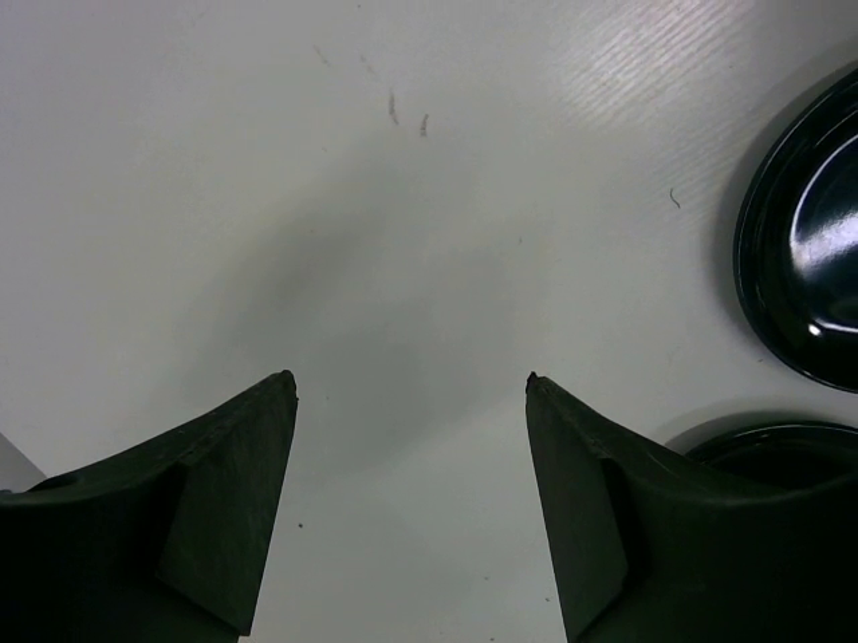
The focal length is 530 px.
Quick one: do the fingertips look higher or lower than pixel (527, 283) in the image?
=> lower
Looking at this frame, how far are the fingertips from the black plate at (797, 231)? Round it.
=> approximately 19 cm
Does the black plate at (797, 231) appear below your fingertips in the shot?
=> no
